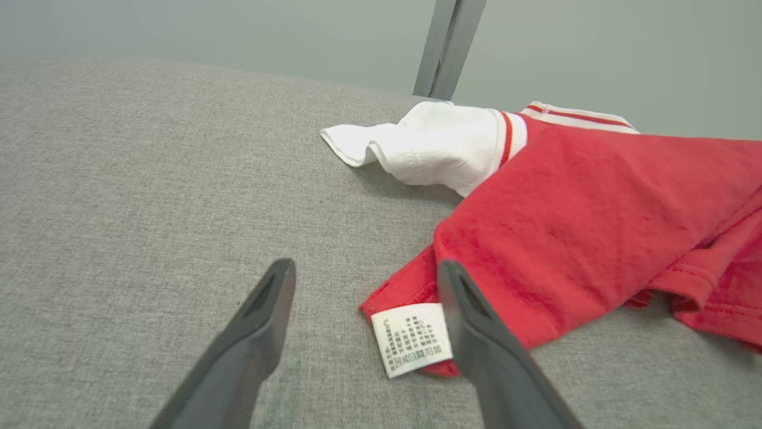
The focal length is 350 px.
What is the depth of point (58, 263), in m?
0.146
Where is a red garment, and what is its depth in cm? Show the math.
Location: (614, 216)
Edge pixels: (592, 319), (610, 133)
Apparent size = √((610 − 592)² + (319 − 133)²) = 187 px
Physical size ≈ 9.3 cm
Distance = focal length × physical size ÷ apparent size = 350 × 9.3 ÷ 187 = 17.4 cm
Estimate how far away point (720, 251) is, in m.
0.163
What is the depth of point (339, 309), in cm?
15.4
